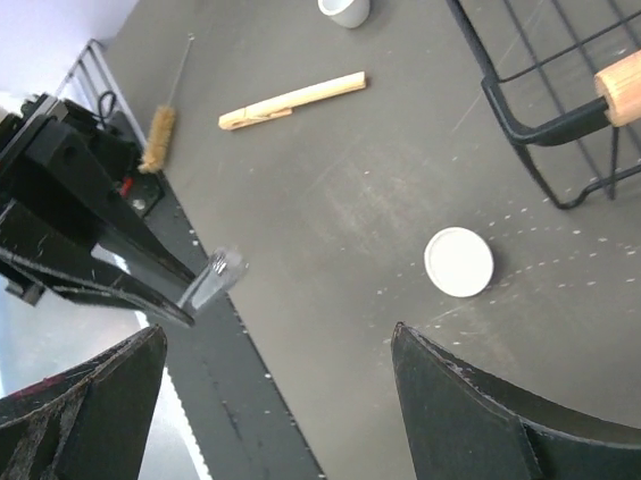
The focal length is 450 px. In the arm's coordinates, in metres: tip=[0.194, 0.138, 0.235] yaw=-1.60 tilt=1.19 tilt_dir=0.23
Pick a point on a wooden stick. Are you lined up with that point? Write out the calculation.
Wooden stick: at (273, 108)
Spot straight below the gripper: (447, 362)
Gap right in the picture ~ -0.153 m
Gap up in the picture ~ 0.267 m
Picture right, in the arm's axes = (cos(yaw), sin(yaw)) = (cos(-1.60), sin(-1.60)) = (-0.029, -1.000)
Picture up, in the arm's axes = (-sin(yaw), cos(yaw)) = (1.000, -0.029)
Move = gap right * picture right + gap up * picture up = -0.153 * (-0.029, -1.000) + 0.267 * (1.000, -0.029) = (0.271, 0.145) m
New position = tip + move = (0.194, 0.138) + (0.271, 0.145) = (0.465, 0.283) m
Distance to move = sqrt(0.271**2 + 0.145**2) = 0.307 m
Lined up (within 0.02 m)? 0.307 >= 0.02, so no
